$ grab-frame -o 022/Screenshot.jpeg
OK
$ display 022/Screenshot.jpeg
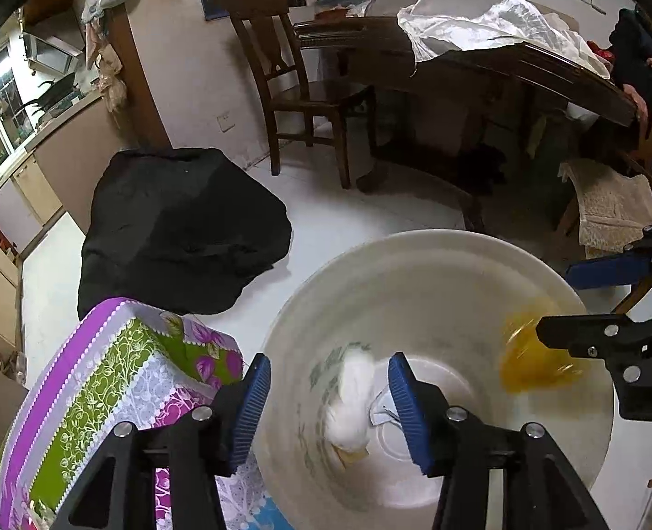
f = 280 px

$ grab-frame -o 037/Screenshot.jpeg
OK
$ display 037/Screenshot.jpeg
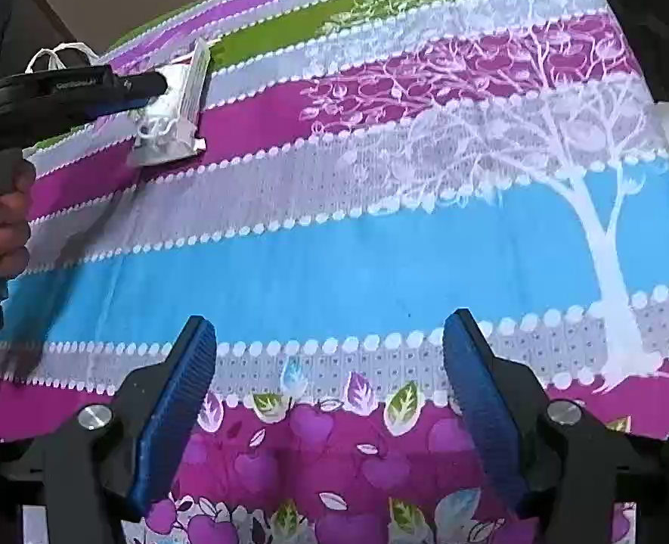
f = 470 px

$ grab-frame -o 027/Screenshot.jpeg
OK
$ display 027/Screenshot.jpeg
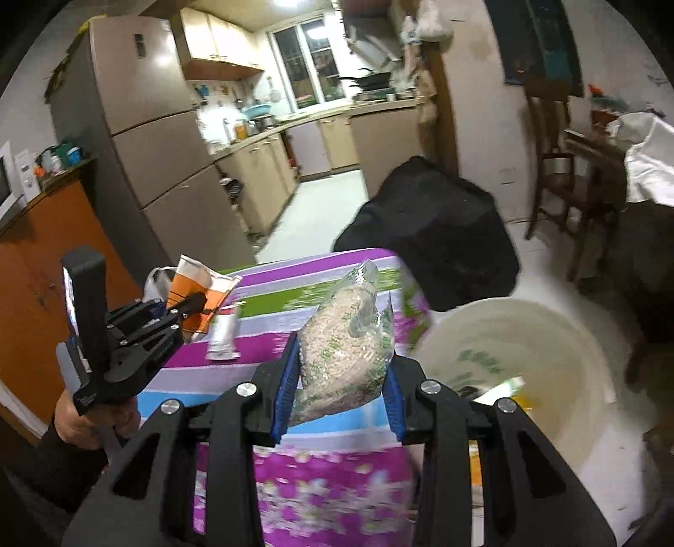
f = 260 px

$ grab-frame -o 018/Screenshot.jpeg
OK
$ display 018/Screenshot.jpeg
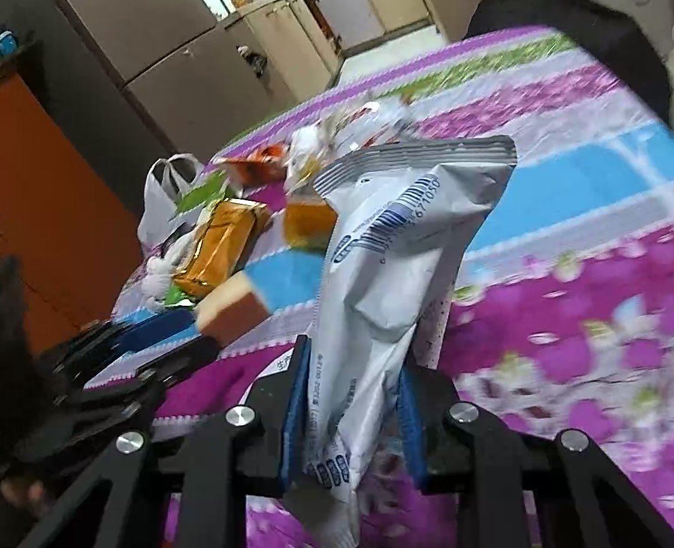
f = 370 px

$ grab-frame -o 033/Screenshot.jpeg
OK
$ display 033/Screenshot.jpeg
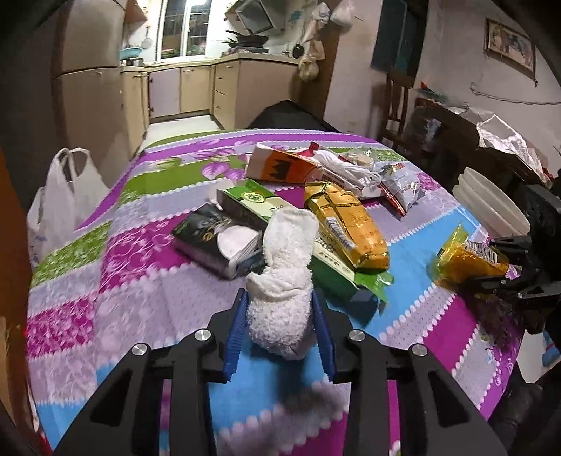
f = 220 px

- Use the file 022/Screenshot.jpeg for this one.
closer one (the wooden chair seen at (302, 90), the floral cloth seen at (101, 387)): floral cloth
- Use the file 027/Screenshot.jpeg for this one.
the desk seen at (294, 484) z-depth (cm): 23
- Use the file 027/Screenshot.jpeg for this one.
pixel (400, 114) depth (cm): 133
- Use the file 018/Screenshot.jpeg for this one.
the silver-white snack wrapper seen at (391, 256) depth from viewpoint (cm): 11
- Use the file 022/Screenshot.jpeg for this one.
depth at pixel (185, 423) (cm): 7
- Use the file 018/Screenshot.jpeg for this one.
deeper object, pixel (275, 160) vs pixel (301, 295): pixel (275, 160)
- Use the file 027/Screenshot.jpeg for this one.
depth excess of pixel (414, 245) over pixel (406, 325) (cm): 65
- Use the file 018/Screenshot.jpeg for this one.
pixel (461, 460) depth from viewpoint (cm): 7
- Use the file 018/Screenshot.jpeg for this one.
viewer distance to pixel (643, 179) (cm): 16
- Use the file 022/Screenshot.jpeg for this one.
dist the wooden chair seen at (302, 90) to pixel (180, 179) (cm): 70
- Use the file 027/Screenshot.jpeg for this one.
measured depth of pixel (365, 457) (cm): 24
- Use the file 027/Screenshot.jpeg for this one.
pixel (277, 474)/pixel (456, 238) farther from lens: pixel (456, 238)
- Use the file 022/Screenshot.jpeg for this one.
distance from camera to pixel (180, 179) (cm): 92
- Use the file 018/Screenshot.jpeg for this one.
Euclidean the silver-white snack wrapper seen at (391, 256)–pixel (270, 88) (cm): 187
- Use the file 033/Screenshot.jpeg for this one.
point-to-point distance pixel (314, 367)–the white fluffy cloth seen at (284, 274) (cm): 6
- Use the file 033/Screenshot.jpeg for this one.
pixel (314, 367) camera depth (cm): 12
